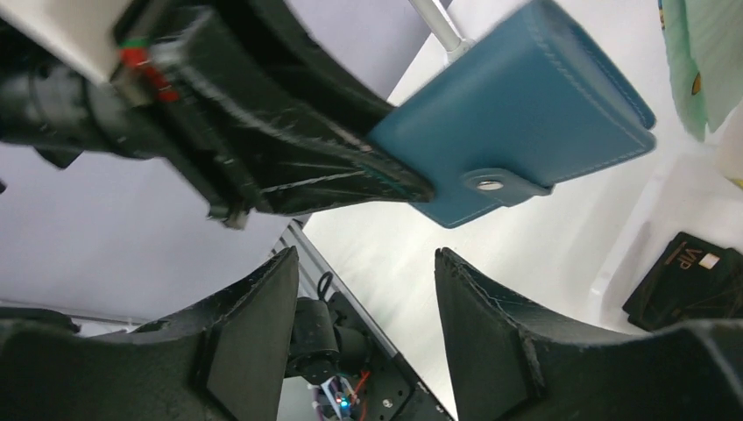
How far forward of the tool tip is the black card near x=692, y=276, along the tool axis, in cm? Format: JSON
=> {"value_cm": 7.8}
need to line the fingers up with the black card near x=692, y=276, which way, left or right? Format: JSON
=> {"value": "right"}
